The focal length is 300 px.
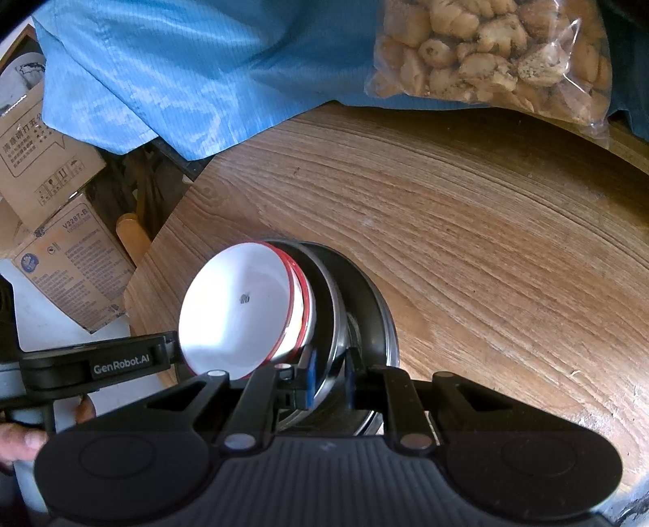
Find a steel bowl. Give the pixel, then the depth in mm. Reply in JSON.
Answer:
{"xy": [327, 300], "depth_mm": 145}

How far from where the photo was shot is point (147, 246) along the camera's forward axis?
0.434m

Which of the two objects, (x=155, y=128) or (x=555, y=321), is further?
(x=155, y=128)

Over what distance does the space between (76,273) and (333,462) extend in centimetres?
58.5

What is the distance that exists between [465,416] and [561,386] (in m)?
0.137

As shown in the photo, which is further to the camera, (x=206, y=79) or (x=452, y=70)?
(x=206, y=79)

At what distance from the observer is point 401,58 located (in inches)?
5.65

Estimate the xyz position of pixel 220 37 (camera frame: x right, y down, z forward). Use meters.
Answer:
(-0.124, -0.284, 0.241)

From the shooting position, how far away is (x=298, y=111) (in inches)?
13.02

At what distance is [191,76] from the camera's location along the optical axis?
0.286 meters

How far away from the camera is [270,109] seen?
337mm

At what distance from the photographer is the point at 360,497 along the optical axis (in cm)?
4.1

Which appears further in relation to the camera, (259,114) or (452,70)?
(259,114)

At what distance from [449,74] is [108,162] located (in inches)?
19.18

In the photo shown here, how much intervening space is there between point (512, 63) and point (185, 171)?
42.9cm

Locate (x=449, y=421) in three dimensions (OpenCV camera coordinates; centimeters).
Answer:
(3.1, 3.5, 6.7)

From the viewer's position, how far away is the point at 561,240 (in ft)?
0.539

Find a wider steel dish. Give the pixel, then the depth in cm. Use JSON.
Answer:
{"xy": [375, 312], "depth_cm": 15.6}

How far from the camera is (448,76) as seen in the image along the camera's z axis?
0.424ft
